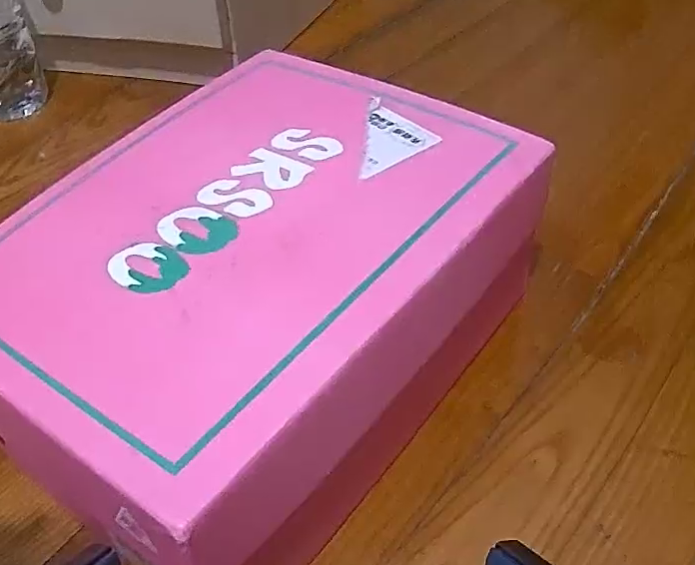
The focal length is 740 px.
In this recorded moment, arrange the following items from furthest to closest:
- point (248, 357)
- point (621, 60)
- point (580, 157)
point (621, 60)
point (580, 157)
point (248, 357)

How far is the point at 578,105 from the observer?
617 mm

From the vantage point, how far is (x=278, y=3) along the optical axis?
662 mm

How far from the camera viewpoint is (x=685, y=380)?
1.331 ft

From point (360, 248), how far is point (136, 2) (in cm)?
39.6

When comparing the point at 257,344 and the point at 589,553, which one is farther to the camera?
the point at 589,553

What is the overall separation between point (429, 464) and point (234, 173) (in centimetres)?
17.7

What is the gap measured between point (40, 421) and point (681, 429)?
328 mm

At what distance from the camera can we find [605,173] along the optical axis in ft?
1.792

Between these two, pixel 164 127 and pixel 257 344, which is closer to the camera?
pixel 257 344

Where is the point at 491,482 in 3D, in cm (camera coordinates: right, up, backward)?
(7.4, -10.0, -36.3)

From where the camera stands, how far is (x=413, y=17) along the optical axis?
0.743 meters

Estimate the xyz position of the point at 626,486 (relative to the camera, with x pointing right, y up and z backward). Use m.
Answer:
(0.147, -0.102, -0.358)

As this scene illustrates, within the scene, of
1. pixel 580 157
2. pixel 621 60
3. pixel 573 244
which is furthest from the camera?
pixel 621 60

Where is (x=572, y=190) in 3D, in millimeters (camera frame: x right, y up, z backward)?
(166, 71, -531)

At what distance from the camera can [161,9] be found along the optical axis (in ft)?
1.915

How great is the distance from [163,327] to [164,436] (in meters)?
0.053

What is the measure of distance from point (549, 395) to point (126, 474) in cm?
25.0

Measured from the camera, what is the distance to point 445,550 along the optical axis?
337 millimetres

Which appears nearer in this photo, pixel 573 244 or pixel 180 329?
pixel 180 329

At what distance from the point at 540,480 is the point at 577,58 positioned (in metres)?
0.468

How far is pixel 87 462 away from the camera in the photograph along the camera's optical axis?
0.242 metres

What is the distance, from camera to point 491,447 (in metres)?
0.378
